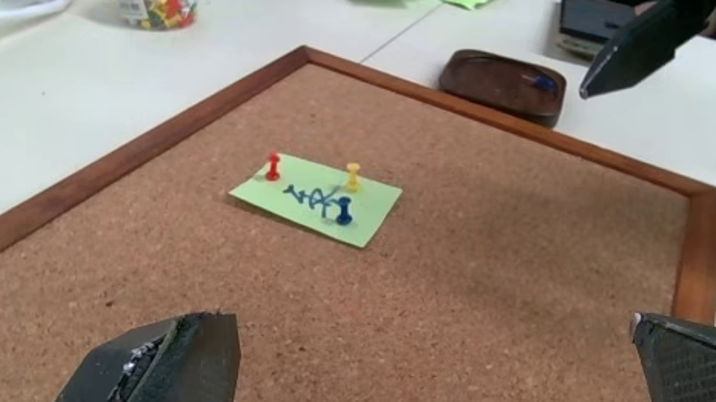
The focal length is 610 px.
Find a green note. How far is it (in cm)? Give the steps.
Position in the image: (303, 197)
Endpoints: (255, 175), (382, 219)
Span in the image = sqrt((382 - 255)**2 + (219 - 175)**2) = 134 px
Real span ~ 6.9 cm
Distance from the camera = focal length * real span / span in the image = 610 * 6.9 / 134 = 31.4 cm
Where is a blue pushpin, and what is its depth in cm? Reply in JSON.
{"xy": [344, 217], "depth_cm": 28.3}
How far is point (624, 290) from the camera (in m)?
0.275
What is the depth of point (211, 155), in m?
0.312
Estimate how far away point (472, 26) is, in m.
0.545
